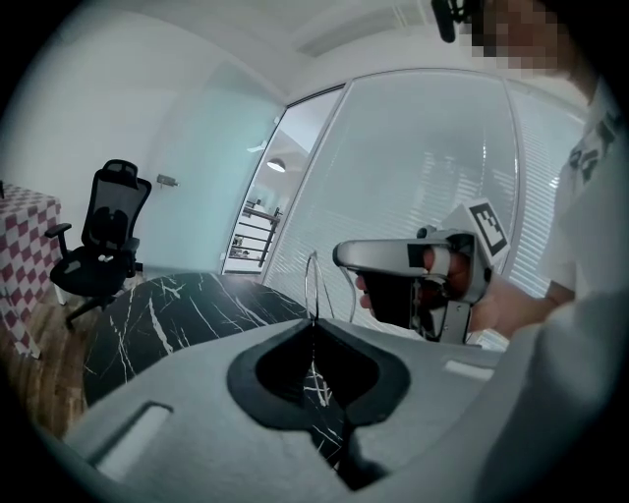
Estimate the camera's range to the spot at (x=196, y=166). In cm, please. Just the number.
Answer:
110.2
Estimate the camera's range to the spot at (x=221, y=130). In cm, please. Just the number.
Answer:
110.8
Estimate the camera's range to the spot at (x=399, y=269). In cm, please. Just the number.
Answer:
11.3
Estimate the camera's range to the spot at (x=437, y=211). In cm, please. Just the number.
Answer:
47.2
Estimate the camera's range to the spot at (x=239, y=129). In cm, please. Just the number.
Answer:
121.8
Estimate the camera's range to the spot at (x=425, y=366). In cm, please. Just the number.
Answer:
3.9
